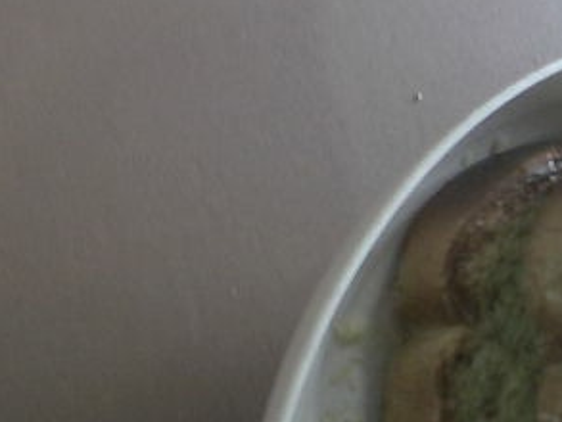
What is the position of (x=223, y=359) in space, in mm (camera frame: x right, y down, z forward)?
(-14, 36, 224)

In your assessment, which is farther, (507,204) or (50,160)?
(50,160)

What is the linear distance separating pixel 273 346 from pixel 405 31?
0.096 meters

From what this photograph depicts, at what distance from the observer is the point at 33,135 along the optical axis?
20.6 cm

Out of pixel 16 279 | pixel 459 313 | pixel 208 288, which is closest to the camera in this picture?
pixel 459 313

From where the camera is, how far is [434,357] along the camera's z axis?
16.5cm

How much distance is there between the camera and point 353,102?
0.804 feet

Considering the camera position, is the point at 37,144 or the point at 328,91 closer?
the point at 37,144

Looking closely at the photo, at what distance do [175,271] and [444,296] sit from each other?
7.7 cm

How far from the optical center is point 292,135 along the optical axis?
0.236 meters

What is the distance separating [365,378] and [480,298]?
2.9 cm

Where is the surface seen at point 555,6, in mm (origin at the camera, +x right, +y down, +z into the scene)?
(83, -63, 278)

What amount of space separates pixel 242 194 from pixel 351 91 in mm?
44

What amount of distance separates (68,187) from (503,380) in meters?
0.108

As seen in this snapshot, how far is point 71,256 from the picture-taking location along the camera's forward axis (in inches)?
8.22

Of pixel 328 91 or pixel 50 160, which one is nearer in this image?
pixel 50 160

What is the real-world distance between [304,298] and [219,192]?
0.115ft

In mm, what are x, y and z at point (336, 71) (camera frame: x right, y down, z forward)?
(15, -38, 244)

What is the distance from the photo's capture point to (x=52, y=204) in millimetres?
207

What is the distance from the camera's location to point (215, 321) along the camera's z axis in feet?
0.733

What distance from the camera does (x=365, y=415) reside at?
175 millimetres

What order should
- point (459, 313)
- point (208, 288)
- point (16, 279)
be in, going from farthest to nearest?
point (208, 288)
point (16, 279)
point (459, 313)

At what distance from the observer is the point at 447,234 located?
0.168m
